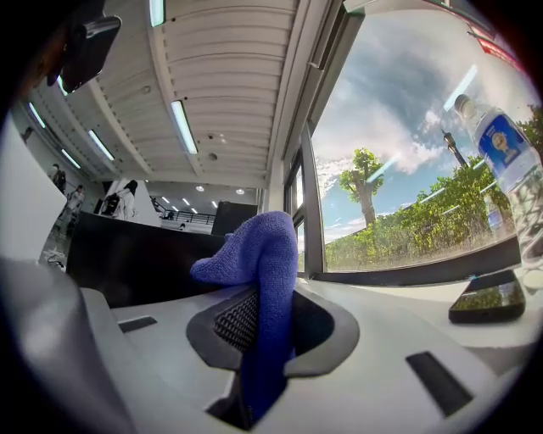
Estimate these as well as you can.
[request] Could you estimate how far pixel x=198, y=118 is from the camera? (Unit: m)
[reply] 1.959 meters.
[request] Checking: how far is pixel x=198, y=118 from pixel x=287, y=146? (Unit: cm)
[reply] 192.1 centimeters.
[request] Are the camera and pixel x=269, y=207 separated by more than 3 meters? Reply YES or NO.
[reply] NO.
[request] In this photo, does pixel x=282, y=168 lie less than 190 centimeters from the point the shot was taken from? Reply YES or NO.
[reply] NO.
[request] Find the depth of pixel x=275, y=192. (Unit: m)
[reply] 2.264 meters.
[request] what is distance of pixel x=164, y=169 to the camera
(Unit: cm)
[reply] 319.3 centimeters.
